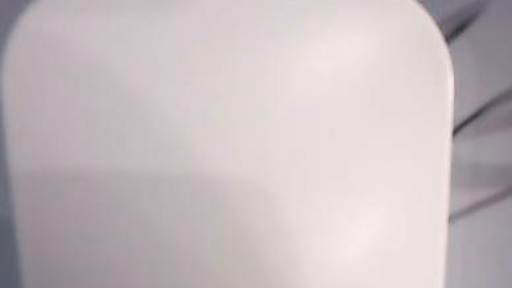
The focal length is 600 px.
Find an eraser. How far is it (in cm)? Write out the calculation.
Location: (231, 249)
Edges: (20, 261), (446, 250)
Size in the image = sqrt((446 - 20)^2 + (261 - 250)^2) = 426 px
Real size ≈ 6.2 cm
Distance = focal length * real size / size in the image = 600 * 6.2 / 426 = 8.7 cm
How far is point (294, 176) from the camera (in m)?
0.086
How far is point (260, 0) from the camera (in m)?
0.081
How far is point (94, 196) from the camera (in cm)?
8.3
